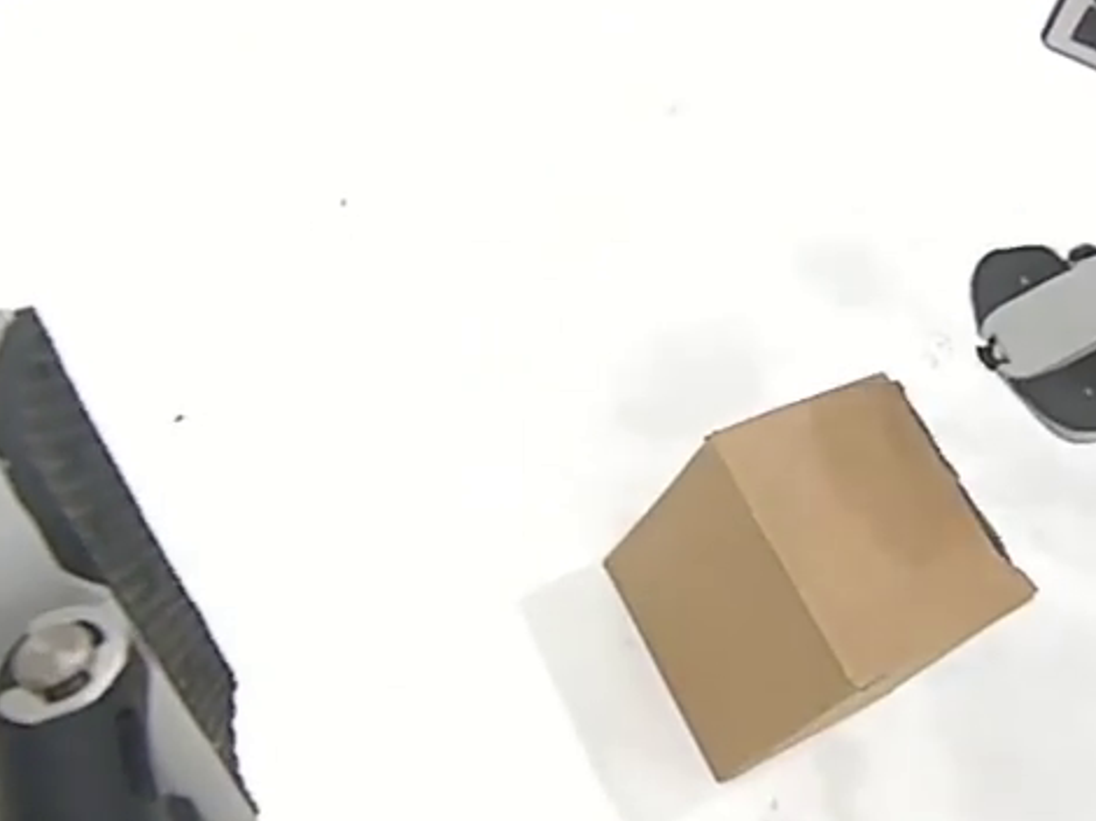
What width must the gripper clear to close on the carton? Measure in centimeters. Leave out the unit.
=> 11
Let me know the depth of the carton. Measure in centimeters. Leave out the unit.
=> 30
